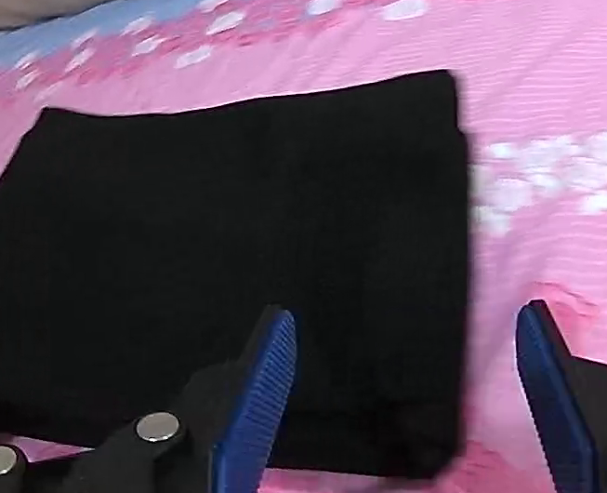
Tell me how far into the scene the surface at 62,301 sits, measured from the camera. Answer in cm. It's 25.8 centimeters away.
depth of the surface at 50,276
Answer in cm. About 27.0 centimeters from the camera.
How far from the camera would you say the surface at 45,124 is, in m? Maybe 0.376 meters.
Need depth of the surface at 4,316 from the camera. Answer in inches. Around 10.4 inches.
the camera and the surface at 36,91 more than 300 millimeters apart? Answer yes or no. yes
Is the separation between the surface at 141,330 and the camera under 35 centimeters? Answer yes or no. yes
